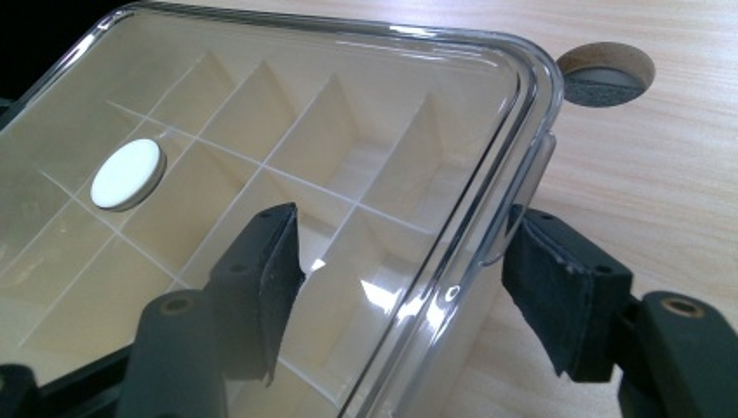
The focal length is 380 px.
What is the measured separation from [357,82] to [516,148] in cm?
10.6

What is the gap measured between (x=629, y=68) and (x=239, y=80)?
0.790 feet

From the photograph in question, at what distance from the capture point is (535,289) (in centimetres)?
8.5

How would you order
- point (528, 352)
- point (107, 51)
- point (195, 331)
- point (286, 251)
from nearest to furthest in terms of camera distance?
point (195, 331)
point (286, 251)
point (528, 352)
point (107, 51)

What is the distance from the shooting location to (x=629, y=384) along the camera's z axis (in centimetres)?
6.7

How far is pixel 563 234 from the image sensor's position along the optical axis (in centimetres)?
8.2

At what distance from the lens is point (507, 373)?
0.148 metres

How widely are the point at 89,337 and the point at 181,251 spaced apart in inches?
2.34

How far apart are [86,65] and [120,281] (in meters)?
0.153

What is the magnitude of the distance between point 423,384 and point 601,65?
0.228 m

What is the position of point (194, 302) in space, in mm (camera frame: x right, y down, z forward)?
(-31, 16, 67)

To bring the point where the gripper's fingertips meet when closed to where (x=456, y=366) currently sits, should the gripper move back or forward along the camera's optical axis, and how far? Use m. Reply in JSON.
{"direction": "forward", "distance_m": 0.027}

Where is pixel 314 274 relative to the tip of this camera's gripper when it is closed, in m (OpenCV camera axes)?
(-0.029, 0.016, 0.030)

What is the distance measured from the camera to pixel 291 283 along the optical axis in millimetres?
90

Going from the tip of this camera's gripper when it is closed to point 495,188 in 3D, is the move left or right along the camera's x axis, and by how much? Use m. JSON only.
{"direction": "right", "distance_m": 0.022}

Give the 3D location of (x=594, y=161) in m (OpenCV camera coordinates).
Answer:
(0.110, -0.024, 0.182)

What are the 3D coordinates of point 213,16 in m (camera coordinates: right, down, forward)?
(-0.089, -0.111, 0.216)

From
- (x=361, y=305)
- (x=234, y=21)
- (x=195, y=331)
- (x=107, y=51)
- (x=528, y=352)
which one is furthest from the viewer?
(x=107, y=51)

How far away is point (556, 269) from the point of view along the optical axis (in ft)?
0.253

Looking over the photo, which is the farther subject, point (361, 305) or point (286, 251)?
point (361, 305)

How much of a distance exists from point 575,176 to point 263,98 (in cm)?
17.7

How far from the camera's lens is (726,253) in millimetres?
146

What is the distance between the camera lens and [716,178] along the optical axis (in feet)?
0.525

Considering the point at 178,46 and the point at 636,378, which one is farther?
the point at 178,46

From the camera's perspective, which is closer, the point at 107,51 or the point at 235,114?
the point at 235,114

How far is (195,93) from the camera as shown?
0.251 m

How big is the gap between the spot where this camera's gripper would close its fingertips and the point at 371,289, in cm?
7.6
